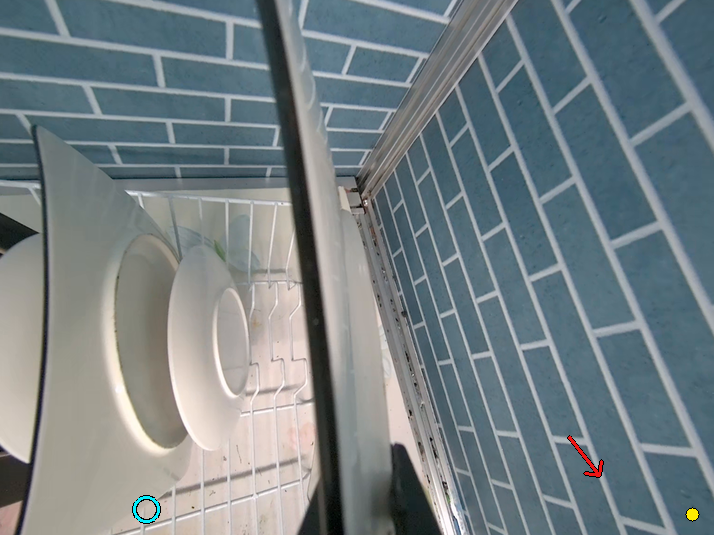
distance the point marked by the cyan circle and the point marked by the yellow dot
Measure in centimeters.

48.1 cm

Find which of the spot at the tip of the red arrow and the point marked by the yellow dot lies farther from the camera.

the spot at the tip of the red arrow

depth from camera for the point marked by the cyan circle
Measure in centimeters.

31.6 cm

